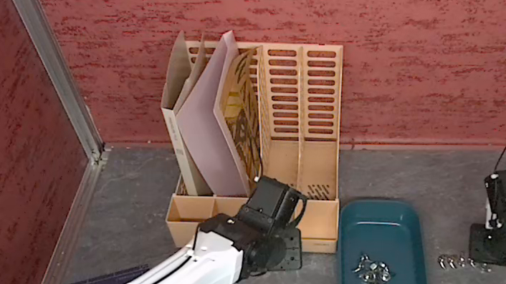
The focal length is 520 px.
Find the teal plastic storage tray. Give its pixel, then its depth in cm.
(382, 243), 104.5 cm
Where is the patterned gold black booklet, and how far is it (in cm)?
(244, 97), 107.0 cm
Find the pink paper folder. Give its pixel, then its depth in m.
(223, 169), 1.041 m
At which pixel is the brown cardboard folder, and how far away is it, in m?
(185, 61), 1.054 m
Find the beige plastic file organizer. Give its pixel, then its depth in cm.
(301, 83), 111.4 cm
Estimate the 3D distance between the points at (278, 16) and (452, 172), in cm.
52.4
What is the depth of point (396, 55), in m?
1.073
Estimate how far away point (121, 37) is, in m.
1.044
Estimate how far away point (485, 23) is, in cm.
101.7
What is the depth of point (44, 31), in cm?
100.6
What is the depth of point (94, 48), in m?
1.063
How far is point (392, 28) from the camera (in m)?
1.024
